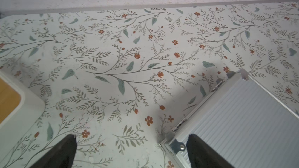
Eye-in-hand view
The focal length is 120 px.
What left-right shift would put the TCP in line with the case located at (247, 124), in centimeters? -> Right: 17.1 centimeters.
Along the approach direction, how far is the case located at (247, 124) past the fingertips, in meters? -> 0.065 meters.
